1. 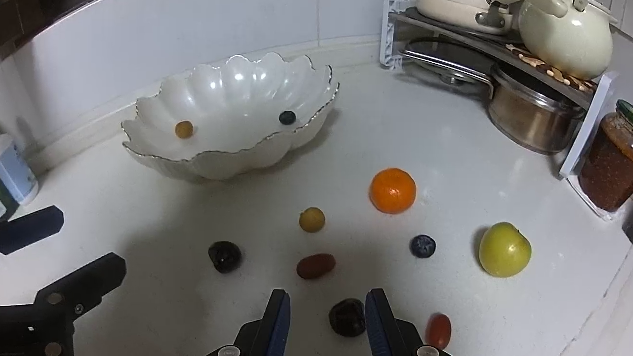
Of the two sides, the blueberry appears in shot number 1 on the right.
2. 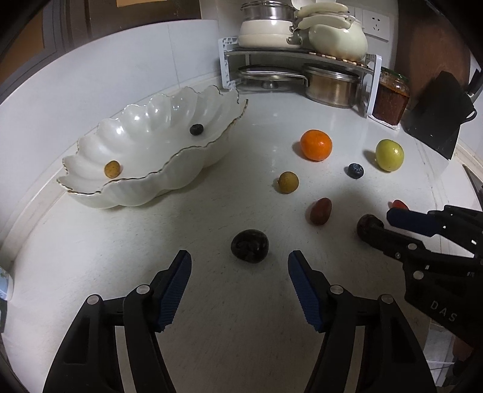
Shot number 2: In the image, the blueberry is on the right.
